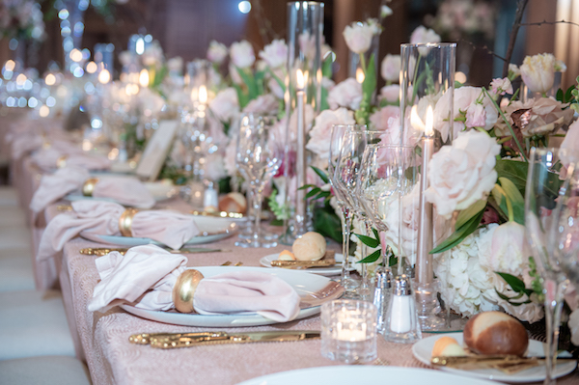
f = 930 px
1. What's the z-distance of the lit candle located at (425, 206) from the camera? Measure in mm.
Looks like 1155 millimetres.
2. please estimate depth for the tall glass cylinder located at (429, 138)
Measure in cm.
Roughly 115.1 centimetres from the viewpoint.
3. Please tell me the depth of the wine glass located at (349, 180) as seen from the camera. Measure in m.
About 1.211 metres.
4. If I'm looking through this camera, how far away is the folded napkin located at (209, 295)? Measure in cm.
The camera is 109.1 centimetres from the folded napkin located at (209, 295).
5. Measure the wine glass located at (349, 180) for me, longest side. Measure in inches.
My estimate is 8.8 inches.
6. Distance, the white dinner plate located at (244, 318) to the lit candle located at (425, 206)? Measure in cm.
Best guess: 26.6 centimetres.
